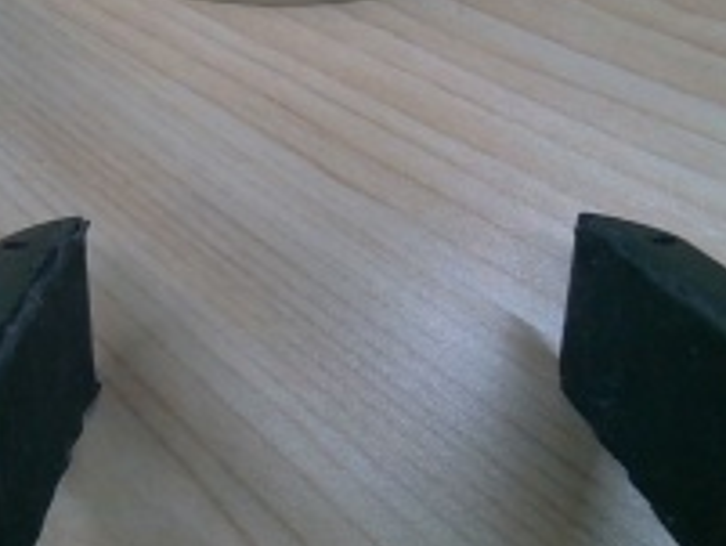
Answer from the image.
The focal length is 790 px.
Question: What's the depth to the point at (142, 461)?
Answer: Approximately 10.0 centimeters

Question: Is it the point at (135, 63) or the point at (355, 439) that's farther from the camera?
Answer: The point at (135, 63)

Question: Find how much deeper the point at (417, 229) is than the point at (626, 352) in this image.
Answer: Approximately 4.0 centimeters

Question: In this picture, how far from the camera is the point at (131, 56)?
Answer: Approximately 12.8 centimeters

